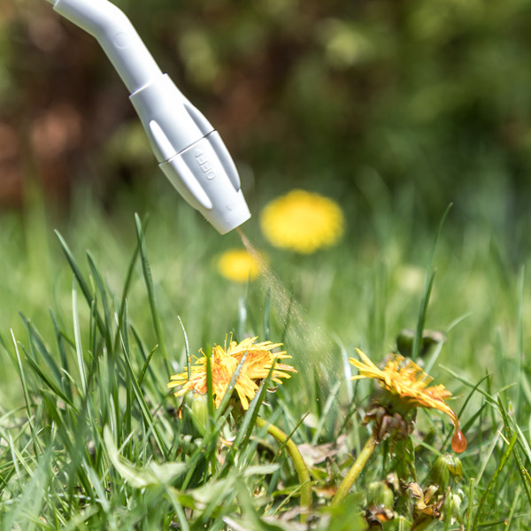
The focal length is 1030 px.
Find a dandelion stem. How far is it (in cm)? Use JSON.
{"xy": [296, 464], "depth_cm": 32.0}
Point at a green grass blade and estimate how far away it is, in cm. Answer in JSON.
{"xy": [150, 292], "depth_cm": 34.9}
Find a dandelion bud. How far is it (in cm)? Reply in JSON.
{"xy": [195, 413], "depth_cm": 30.4}
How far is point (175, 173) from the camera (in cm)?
31.8
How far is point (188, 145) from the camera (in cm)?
31.9
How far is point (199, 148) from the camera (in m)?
0.320
